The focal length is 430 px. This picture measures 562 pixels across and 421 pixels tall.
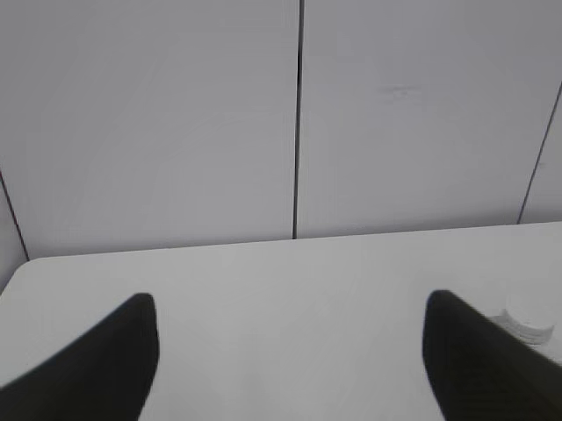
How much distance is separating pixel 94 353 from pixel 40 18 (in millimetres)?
542

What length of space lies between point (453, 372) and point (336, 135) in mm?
541

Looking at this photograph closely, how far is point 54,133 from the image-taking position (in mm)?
575

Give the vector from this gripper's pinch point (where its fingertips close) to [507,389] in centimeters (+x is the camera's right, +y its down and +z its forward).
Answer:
(3.9, 0.0, -4.1)

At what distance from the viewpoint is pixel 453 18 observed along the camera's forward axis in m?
0.57

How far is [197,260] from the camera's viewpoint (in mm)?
645

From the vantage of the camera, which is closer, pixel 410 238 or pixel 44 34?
pixel 44 34

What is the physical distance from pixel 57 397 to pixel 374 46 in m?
0.57

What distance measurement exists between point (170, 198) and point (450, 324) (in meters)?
0.58

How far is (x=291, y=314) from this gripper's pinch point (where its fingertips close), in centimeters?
43.9

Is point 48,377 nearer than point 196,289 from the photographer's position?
Yes

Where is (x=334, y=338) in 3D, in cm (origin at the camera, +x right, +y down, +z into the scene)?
(6.3, 16.7, 51.1)

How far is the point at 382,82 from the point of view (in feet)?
1.95

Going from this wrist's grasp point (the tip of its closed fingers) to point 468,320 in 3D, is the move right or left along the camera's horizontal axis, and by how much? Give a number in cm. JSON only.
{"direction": "right", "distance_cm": 3.9}

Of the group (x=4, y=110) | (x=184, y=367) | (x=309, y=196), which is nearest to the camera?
(x=184, y=367)

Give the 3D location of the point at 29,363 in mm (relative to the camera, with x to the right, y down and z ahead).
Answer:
(-276, 184, 478)

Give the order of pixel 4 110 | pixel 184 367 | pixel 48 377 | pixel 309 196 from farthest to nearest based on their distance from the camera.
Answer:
pixel 309 196
pixel 4 110
pixel 184 367
pixel 48 377

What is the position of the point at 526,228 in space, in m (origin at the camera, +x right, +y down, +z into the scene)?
(0.402, 0.053, 0.715)

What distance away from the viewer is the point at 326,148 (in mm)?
633

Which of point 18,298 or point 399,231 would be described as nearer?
point 18,298

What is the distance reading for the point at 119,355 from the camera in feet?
0.31

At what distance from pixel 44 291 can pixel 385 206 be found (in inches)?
20.10

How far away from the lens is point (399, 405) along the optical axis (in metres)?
0.43

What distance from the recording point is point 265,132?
1.995 ft

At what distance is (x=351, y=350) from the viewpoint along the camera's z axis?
0.49 metres

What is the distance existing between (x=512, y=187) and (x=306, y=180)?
33.7 cm

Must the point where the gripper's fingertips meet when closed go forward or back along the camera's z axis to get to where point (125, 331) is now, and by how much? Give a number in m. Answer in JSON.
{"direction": "back", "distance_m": 0.022}
